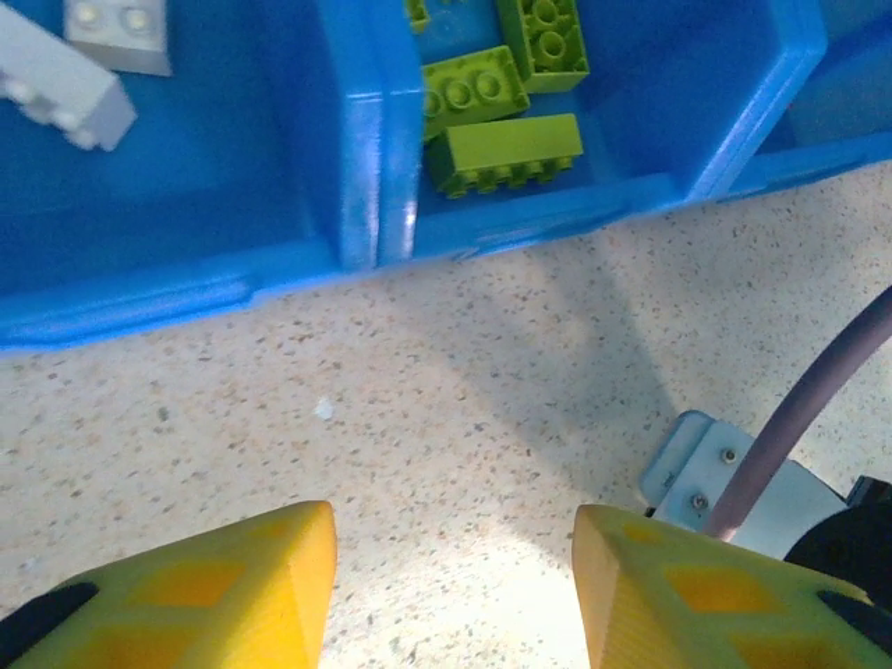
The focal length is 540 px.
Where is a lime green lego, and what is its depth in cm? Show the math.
Pixel: (481, 156)
Opposite edges: (428, 167), (580, 140)
Span in the image = sqrt((580 - 428)^2 + (167 - 140)^2) = 154 px
Real span: about 7.0 cm
Depth = focal length * real span / span in the image = 540 * 7.0 / 154 = 24.5 cm
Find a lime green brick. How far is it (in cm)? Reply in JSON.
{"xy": [475, 87], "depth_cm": 25.1}
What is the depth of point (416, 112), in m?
0.143
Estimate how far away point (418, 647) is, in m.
0.243
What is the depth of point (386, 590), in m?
0.240
